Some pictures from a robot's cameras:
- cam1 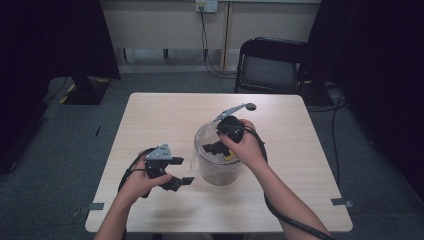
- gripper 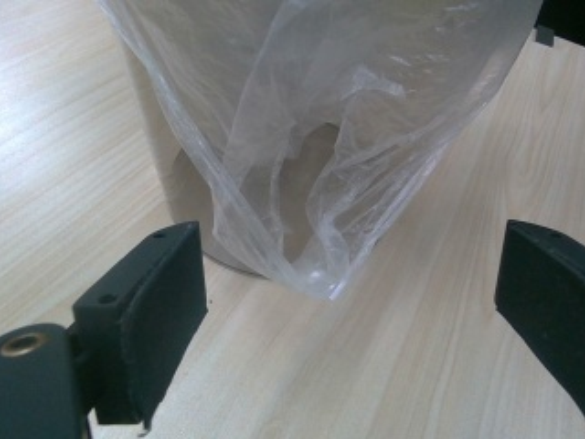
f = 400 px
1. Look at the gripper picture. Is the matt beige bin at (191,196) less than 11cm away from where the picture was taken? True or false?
False
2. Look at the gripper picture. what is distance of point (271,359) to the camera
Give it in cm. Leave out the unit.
19
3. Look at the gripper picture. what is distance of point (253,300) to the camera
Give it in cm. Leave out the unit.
21
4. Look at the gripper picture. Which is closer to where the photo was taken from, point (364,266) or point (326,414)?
point (326,414)
